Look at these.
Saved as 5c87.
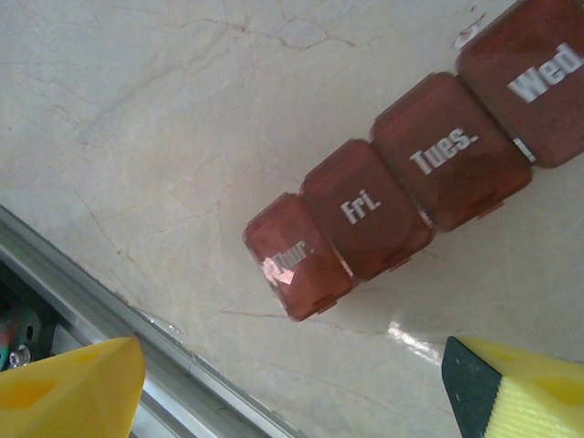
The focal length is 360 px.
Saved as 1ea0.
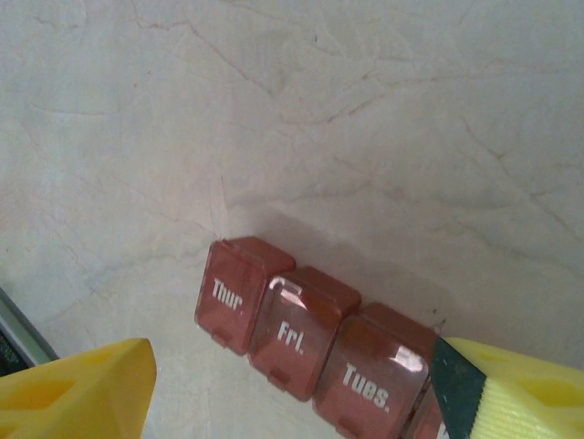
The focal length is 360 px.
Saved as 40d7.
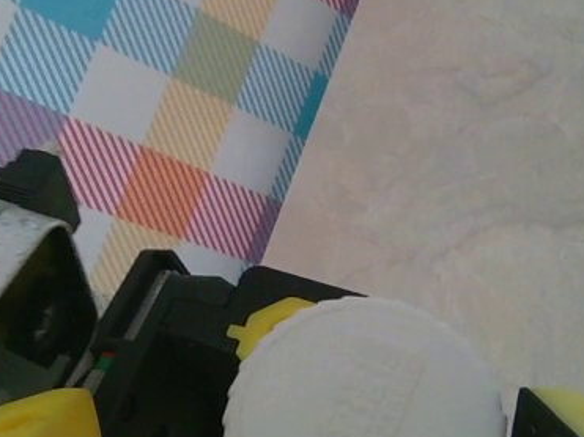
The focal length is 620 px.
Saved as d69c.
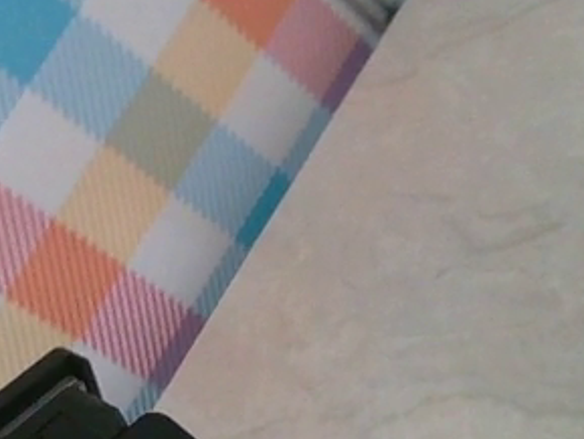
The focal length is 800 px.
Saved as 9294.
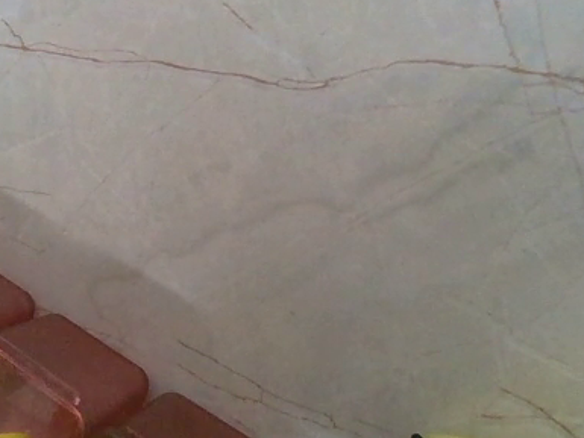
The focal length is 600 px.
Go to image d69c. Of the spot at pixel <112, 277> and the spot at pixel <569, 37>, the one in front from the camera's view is the spot at pixel <569, 37>.
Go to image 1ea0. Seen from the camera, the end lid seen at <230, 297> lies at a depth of 5.2 in.
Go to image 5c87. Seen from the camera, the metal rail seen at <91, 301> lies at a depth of 8.3 in.
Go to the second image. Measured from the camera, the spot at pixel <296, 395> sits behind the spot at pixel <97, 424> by 2.1 in.
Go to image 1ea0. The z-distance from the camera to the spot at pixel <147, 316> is 7.7 in.
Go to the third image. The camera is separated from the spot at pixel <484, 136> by 18.9 in.
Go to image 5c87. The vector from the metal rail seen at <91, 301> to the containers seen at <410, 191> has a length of 7.6 in.
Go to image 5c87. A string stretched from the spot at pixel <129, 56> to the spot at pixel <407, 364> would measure 7.6 in.
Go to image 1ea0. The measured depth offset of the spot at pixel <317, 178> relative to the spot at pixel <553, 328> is 1.3 in.
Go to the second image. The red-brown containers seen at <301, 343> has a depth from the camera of 4.7 in.
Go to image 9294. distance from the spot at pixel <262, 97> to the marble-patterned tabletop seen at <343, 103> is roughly 0.5 in
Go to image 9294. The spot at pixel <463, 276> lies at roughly 3.6 in from the camera.
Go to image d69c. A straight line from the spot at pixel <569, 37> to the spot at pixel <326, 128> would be 10.3 in long.
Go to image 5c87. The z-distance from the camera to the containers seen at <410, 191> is 4.1 in.
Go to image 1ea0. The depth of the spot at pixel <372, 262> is 5.0 in.
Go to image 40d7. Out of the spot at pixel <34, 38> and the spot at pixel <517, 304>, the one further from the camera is the spot at pixel <34, 38>.
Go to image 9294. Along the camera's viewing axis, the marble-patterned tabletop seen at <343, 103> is 3.7 in out.
